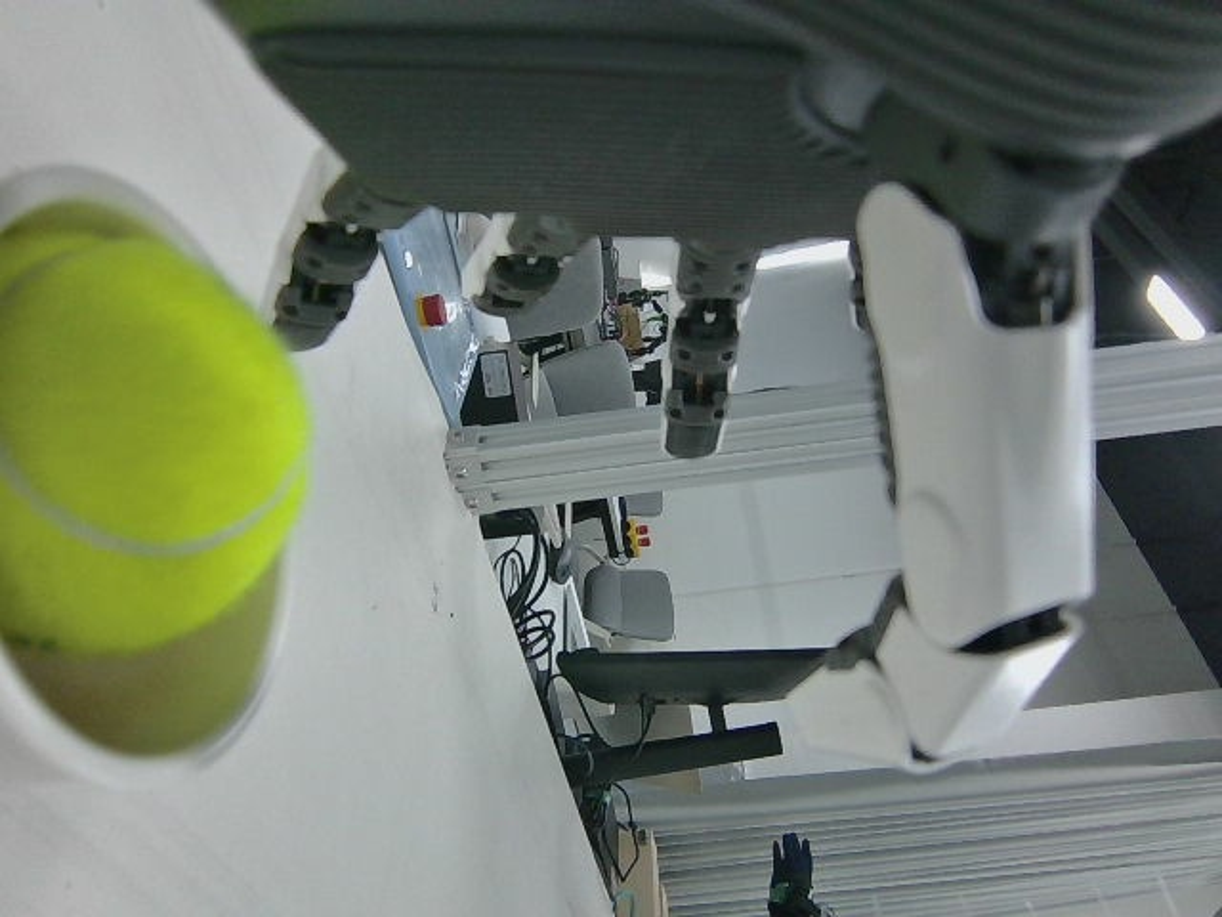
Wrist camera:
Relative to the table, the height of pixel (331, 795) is 0.00 m.
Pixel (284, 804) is 0.00 m above the table.
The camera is 0.17 m above the table.
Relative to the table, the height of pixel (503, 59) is 0.16 m.
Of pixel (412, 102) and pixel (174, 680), pixel (412, 102) is higher.
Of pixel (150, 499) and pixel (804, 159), pixel (150, 499) is lower.
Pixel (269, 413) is 0.10 m above the table.
